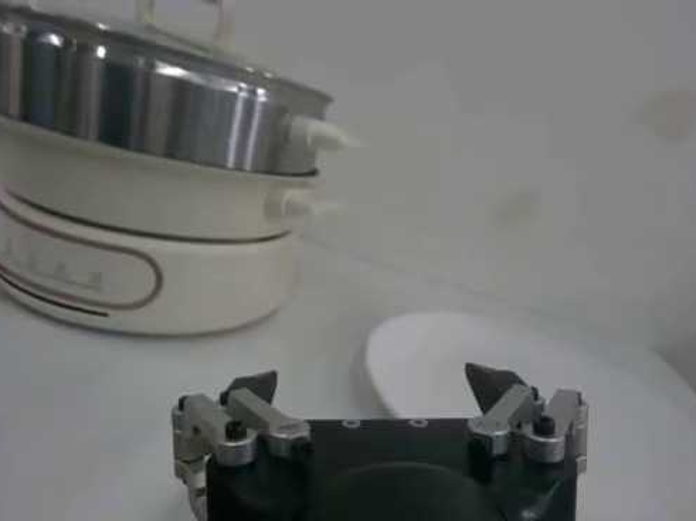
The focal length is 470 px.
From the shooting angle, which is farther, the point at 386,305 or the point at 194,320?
the point at 386,305

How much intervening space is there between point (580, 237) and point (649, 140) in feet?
0.508

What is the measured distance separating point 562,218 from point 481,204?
11.7cm

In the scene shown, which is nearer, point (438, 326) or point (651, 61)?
point (438, 326)

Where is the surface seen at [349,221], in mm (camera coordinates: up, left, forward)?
(62, -2, 757)

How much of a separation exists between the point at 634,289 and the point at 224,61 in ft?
2.088

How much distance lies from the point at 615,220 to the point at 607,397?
312mm

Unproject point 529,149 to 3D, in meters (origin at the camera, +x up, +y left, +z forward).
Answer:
(0.159, -0.260, 0.669)

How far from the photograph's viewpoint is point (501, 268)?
714mm

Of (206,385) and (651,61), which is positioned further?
(651,61)

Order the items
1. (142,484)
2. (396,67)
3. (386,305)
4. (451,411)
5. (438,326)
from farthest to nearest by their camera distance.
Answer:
(396,67) → (386,305) → (438,326) → (451,411) → (142,484)

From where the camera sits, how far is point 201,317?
390 mm

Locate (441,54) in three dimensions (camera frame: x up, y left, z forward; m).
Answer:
(0.303, -0.137, 0.688)

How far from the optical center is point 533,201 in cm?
68.2

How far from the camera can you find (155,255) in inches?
14.06

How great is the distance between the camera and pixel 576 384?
0.466m

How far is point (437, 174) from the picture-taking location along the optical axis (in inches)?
27.91

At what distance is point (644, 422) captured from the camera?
415mm

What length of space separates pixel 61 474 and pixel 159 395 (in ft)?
0.271

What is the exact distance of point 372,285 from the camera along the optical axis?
644 millimetres

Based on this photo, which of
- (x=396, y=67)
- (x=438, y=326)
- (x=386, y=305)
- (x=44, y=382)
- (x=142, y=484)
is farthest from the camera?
(x=396, y=67)

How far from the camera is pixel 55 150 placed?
33.3 cm

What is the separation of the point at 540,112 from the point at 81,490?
670 mm
